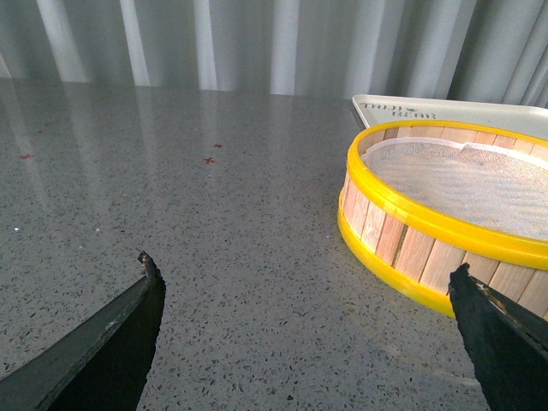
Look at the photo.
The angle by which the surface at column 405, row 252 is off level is 89 degrees.
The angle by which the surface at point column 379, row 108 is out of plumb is 87 degrees.
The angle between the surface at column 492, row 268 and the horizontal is 88 degrees.
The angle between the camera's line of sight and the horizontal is 31 degrees.
